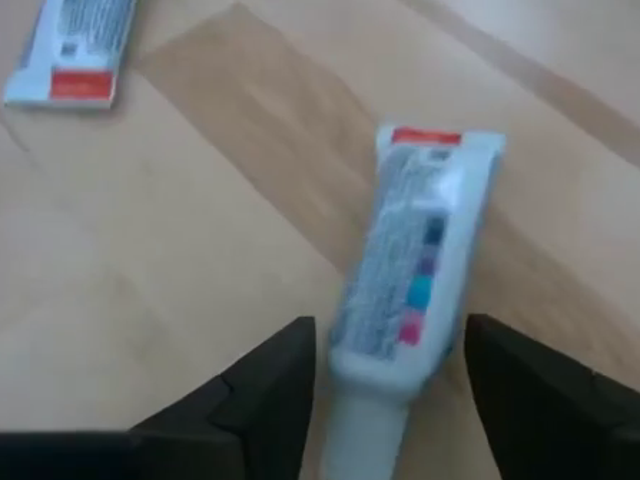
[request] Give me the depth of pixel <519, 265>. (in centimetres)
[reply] About 12.7 centimetres from the camera.
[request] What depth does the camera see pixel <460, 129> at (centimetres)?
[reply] 14.8 centimetres.
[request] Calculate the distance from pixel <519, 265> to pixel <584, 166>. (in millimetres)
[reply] It's about 43 millimetres.
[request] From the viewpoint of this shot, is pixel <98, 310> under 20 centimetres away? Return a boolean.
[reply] True
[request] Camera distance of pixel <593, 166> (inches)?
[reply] 5.5 inches from the camera.
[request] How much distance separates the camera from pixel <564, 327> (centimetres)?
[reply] That's 11.8 centimetres.
